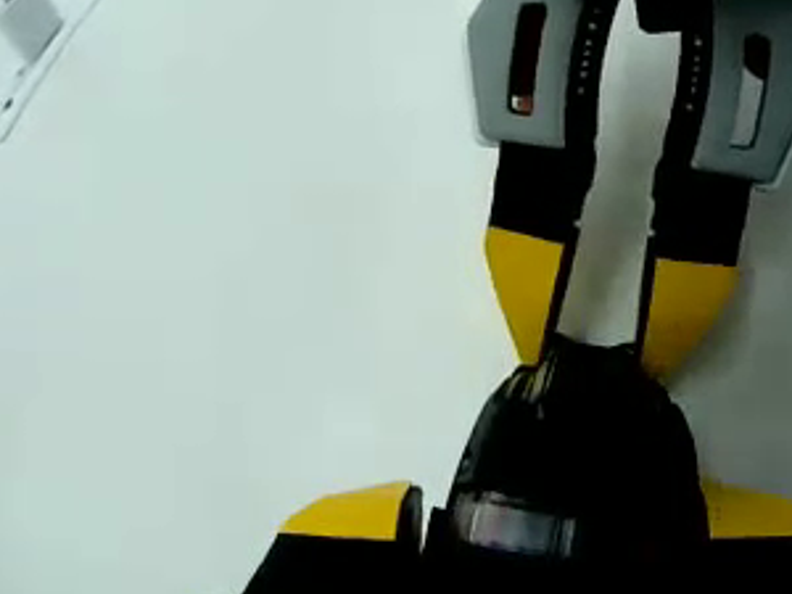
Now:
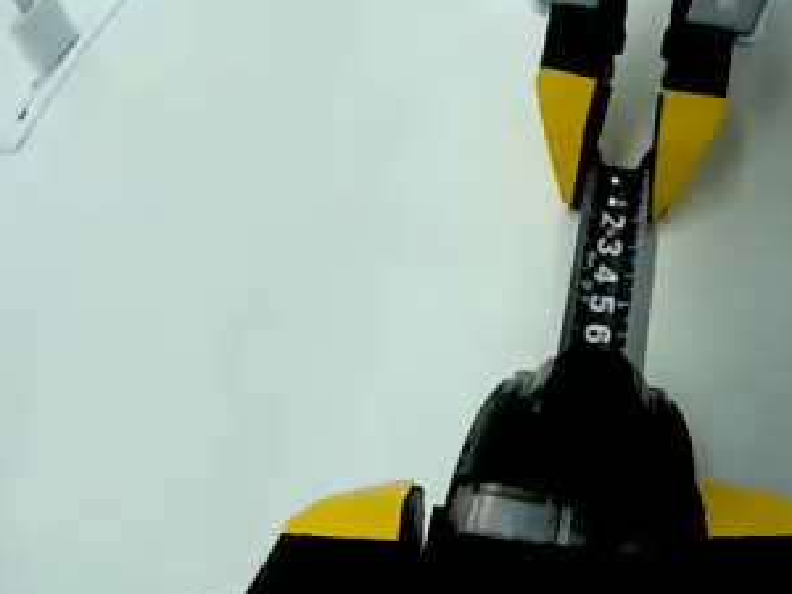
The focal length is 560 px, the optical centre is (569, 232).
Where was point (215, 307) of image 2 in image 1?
[204, 307]
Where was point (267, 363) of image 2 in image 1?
[258, 364]
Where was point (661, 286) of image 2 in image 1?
hidden
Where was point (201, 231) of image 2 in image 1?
[189, 228]
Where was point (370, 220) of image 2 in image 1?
[359, 216]
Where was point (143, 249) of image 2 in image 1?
[131, 248]
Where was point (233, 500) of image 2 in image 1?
[228, 504]
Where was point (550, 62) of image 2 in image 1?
moved
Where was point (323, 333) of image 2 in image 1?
[313, 334]
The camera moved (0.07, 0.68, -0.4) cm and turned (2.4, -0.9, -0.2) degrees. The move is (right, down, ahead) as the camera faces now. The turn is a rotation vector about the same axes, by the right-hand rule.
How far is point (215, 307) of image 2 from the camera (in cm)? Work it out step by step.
In image 1: (204, 307)
Lens distortion: too large to triangulate
Estimated depth ≈ 18.8 cm
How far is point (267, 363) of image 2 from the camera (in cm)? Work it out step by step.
In image 1: (258, 364)
Lens distortion: too large to triangulate
Estimated depth ≈ 17.8 cm
